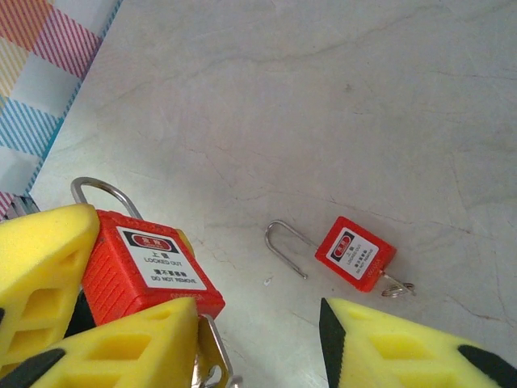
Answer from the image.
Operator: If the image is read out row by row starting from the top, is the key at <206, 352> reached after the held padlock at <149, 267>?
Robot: yes
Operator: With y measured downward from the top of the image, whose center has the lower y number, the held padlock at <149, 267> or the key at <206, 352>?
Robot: the held padlock
